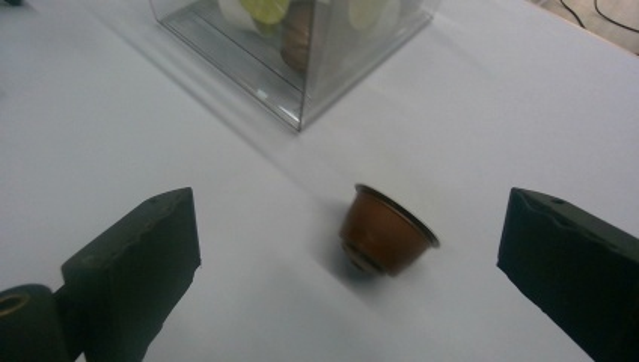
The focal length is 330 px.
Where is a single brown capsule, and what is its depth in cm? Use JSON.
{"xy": [388, 230], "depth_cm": 15.5}
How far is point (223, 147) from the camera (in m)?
0.21
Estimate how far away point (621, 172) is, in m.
0.24
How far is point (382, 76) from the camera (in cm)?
26.3
